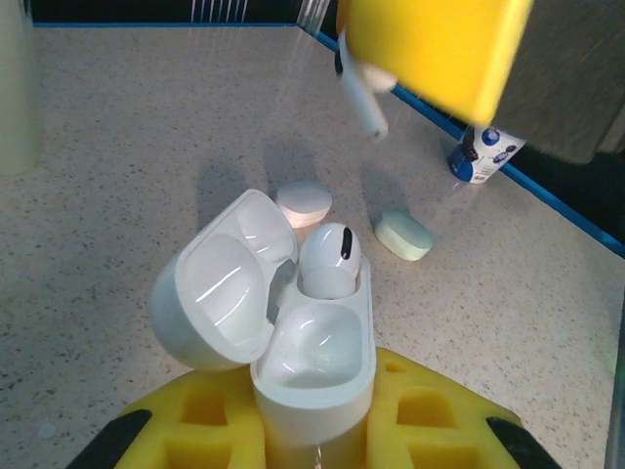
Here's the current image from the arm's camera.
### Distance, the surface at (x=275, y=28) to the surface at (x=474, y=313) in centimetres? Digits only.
61.6

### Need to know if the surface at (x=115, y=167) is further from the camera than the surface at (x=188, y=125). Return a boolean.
false

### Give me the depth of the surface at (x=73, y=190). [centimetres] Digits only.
30.0

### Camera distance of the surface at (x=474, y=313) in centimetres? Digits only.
36.3

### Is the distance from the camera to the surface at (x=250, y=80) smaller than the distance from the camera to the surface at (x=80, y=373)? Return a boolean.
false

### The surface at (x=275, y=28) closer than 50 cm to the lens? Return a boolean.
false

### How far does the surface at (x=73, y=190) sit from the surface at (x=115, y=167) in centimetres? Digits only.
4.3

